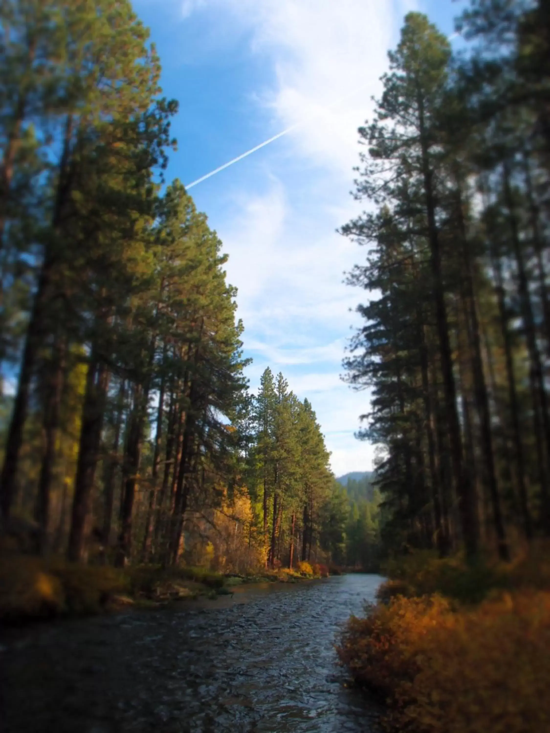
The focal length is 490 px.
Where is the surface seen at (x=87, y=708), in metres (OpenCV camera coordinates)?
(-2.65, 4.83, 6.91)

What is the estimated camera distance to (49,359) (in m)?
7.77

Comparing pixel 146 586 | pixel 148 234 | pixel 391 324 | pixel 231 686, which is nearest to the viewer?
pixel 231 686

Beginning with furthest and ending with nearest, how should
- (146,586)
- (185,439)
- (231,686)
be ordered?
(185,439), (146,586), (231,686)

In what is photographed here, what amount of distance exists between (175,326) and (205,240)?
376 inches

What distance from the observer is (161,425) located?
20.9 metres

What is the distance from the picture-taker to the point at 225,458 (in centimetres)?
2612

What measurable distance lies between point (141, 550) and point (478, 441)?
1677 cm

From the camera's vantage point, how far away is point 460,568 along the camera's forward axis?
25.5 ft

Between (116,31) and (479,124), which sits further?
(116,31)

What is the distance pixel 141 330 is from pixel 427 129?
8.28 meters

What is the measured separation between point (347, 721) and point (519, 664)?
166 inches

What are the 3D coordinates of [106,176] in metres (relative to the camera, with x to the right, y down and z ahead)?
(-3.50, -3.95, 10.20)

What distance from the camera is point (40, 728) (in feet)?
19.4

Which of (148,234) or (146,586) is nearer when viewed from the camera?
(148,234)

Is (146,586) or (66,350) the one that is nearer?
(66,350)

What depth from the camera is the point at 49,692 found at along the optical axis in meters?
6.73

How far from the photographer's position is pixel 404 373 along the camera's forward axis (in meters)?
19.3

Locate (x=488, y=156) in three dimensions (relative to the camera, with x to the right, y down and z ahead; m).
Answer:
(3.07, -3.03, 7.04)

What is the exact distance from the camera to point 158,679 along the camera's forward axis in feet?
29.7

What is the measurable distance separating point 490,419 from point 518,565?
1.80 m

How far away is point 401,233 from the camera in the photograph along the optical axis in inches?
514

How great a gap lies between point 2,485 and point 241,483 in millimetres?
22063
